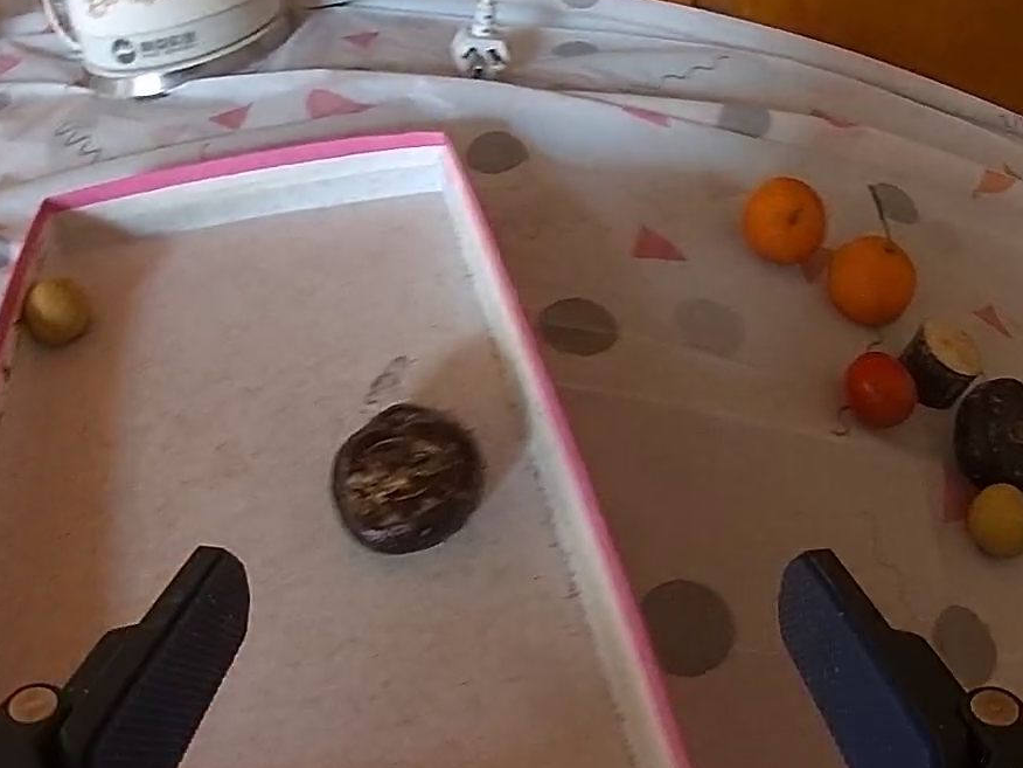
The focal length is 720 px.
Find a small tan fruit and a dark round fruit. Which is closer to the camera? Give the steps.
Small tan fruit: pixel (54, 304), depth ≈ 22.9 cm
Dark round fruit: pixel (411, 474), depth ≈ 19.0 cm
Compare the depths: 19.0 < 22.9
Closer to the camera: dark round fruit
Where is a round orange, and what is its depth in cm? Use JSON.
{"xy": [781, 220], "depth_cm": 29.0}
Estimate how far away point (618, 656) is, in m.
0.168
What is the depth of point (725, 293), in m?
0.292
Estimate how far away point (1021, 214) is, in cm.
34.3
